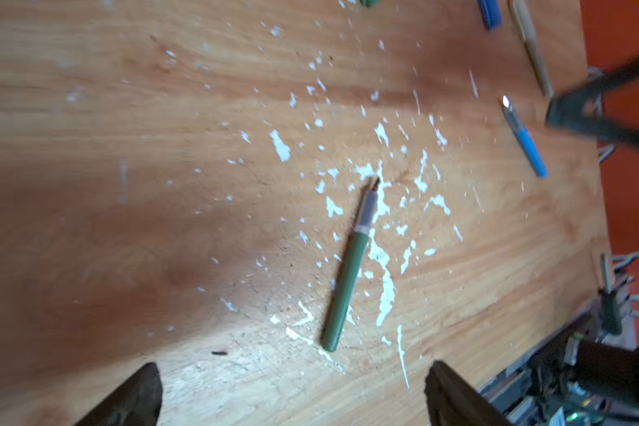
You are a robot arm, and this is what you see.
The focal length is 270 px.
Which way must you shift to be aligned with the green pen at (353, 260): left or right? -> right
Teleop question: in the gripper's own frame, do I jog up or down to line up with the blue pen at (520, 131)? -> up
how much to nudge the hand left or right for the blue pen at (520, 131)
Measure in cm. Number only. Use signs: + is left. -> -28.2
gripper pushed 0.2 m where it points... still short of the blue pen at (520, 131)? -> Yes.
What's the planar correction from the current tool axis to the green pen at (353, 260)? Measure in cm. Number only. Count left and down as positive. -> (-4.6, 2.7)
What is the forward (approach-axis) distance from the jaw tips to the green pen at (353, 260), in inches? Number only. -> 4.1
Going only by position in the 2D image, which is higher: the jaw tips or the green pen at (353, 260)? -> The green pen at (353, 260).
